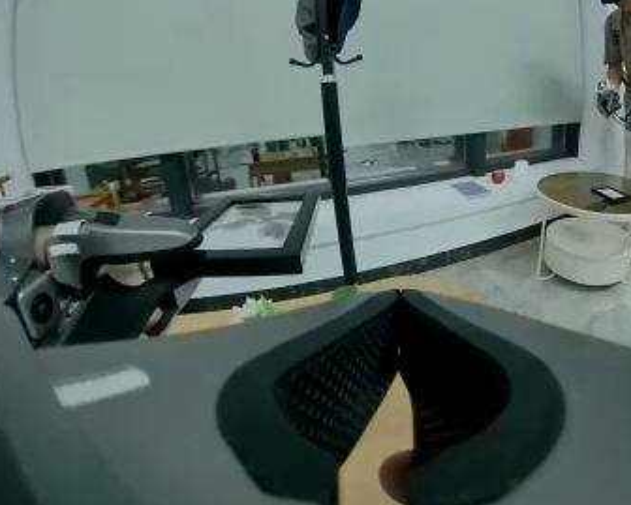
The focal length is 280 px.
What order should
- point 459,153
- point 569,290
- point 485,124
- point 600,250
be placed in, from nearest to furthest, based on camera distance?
point 600,250
point 569,290
point 485,124
point 459,153

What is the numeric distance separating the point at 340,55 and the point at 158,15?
888mm

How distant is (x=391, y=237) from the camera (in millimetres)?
1330

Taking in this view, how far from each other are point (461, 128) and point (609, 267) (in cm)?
100.9

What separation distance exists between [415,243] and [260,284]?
0.765 meters

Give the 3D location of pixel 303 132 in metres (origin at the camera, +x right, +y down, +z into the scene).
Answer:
(-0.077, -0.547, 1.267)

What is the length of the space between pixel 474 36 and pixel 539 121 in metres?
0.702

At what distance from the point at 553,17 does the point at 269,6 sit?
5.485 ft

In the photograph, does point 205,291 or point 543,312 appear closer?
point 543,312

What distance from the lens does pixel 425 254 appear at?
4.558ft

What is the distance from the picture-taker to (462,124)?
1231 millimetres

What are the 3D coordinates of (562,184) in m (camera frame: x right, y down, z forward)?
(1.135, -0.238, 0.973)

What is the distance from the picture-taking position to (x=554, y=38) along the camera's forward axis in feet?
3.063

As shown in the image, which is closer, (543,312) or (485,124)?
(543,312)

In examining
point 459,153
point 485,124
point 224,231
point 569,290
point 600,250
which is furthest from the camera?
point 459,153

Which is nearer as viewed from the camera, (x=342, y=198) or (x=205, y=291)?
(x=342, y=198)

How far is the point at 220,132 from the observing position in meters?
1.262

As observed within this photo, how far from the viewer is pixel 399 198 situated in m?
1.415

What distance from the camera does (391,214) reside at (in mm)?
1275

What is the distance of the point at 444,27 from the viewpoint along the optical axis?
973mm

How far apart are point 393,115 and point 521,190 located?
82.4 centimetres

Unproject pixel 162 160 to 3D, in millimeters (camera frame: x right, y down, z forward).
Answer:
(-779, -400, 1366)

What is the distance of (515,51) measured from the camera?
1004 millimetres
